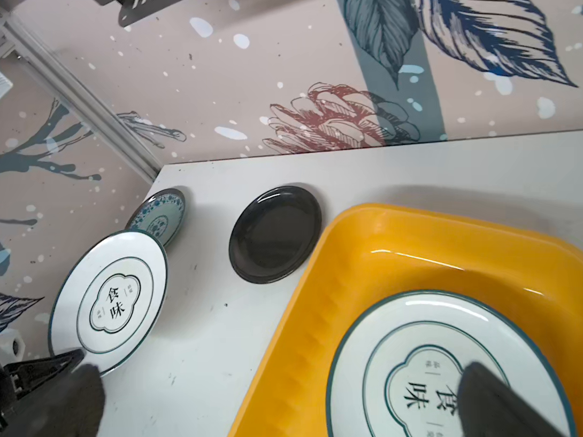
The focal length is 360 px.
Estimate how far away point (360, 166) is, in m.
0.540
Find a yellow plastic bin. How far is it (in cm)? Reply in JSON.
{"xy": [381, 226], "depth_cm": 40.8}
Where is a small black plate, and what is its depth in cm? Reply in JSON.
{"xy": [275, 233], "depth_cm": 53.3}
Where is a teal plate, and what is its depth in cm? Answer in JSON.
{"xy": [158, 215], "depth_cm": 70.5}
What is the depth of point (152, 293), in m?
0.477
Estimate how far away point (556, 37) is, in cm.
37.4
